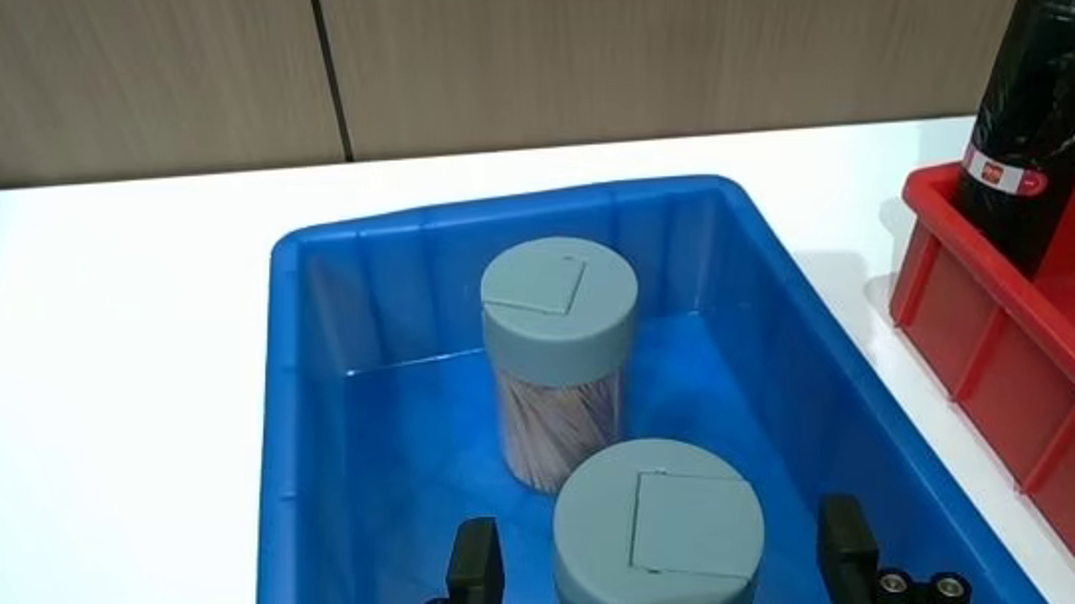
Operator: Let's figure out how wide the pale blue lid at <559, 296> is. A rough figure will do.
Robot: Roughly 5 cm
